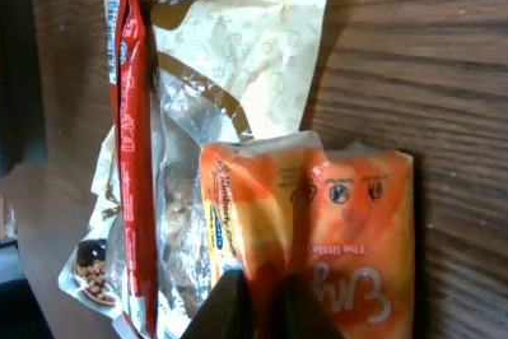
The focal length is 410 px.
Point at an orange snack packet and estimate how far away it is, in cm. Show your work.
Pixel: (311, 207)
Edge pixels: (210, 251), (413, 251)
Size in pixels = 413 - 210 = 203 px
Real size ~ 4.8 cm
Depth = focal length * real size / size in pixels = 410 * 4.8 / 203 = 9.7 cm
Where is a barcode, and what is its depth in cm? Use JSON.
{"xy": [112, 9], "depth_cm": 15.5}
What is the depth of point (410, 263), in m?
0.098
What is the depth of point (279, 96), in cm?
12.6
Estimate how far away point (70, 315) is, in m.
0.458
